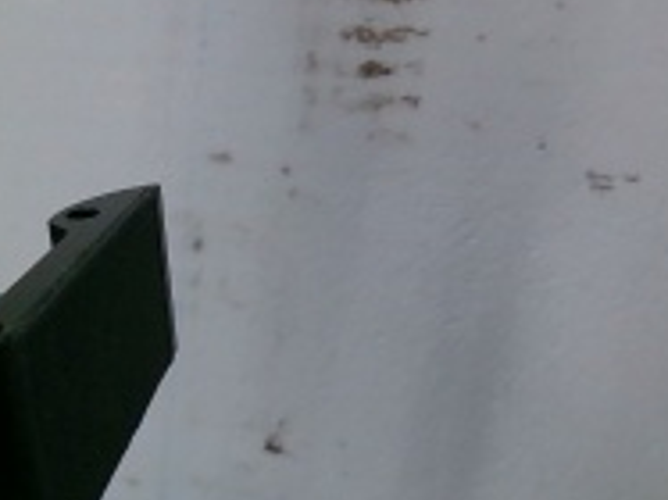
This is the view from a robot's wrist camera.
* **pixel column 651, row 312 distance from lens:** 0.236 m.
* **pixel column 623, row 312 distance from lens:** 0.238 m.
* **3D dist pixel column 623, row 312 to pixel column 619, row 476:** 0.054 m.
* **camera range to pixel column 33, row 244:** 0.287 m.
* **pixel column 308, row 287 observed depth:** 0.263 m.
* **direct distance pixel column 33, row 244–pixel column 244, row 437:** 0.103 m.
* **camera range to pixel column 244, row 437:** 0.277 m.
